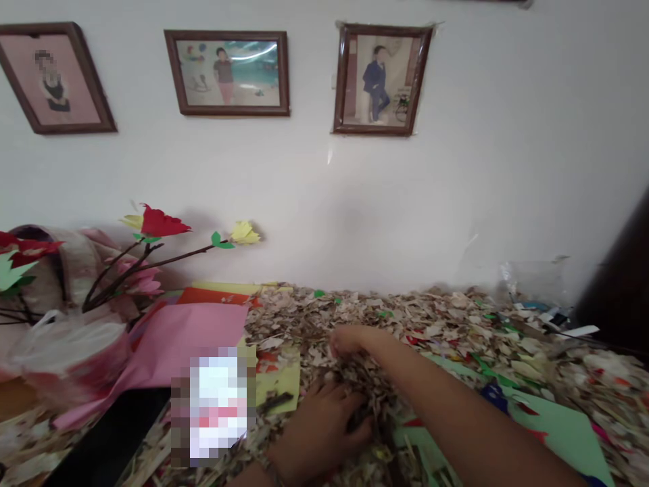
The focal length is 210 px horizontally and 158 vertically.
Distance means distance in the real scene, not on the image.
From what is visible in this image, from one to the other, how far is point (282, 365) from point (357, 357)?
0.428ft

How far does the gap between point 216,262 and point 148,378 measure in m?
0.305

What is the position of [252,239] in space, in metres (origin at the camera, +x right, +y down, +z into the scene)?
(-0.154, -0.011, 0.449)

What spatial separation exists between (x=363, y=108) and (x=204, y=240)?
1.609 feet

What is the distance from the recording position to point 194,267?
1.776 ft

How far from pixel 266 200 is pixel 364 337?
1.324ft

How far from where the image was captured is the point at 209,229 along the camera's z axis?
0.488 meters

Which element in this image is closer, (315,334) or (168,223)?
(168,223)

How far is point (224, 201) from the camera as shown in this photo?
0.469 meters

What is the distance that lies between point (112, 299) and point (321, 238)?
1.495 ft

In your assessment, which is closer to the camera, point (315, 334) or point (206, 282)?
point (315, 334)

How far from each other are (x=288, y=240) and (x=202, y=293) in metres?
0.270

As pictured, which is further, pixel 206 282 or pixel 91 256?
pixel 206 282

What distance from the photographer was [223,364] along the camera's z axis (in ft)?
1.299

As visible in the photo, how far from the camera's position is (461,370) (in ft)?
1.252

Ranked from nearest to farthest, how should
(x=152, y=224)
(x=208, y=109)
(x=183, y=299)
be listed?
1. (x=152, y=224)
2. (x=208, y=109)
3. (x=183, y=299)

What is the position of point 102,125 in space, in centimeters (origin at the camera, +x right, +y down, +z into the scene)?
(-41.2, -28.8, 37.8)

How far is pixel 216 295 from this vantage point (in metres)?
0.517

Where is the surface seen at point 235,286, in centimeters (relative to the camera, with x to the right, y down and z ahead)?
(-23.2, 14.7, 54.6)

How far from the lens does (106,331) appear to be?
0.930ft

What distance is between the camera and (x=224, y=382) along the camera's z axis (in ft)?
1.302

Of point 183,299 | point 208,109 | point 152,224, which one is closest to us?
point 152,224

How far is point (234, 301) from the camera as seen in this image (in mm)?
518
